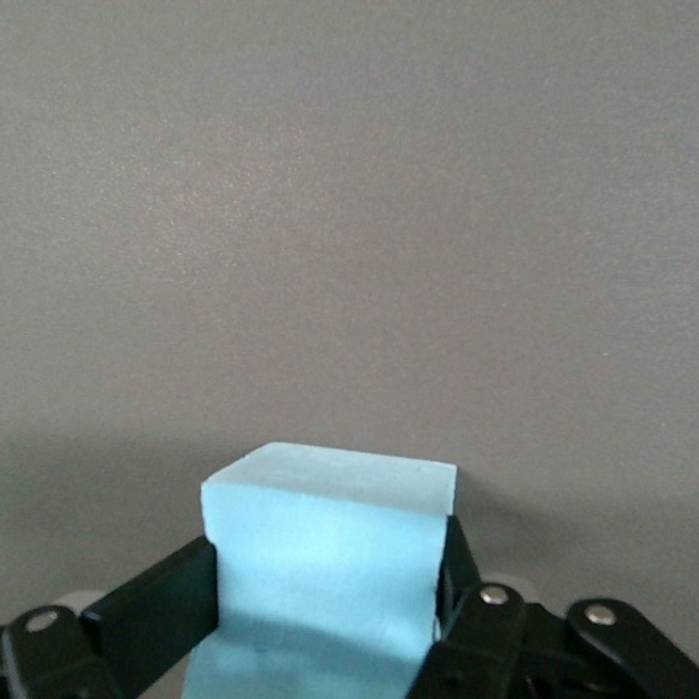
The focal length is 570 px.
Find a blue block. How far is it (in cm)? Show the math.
Position in the image: (325, 535)
Edges: (218, 569), (434, 589)
Size in pixels = √((434 − 218)² + (589 − 569)²) = 217 px
Physical size ≈ 5.5 cm
Depth = focal length × physical size ÷ size in pixels = 570 × 5.5 ÷ 217 = 14.4 cm
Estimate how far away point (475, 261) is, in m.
0.182
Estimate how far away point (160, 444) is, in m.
0.199
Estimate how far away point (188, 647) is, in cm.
13.0
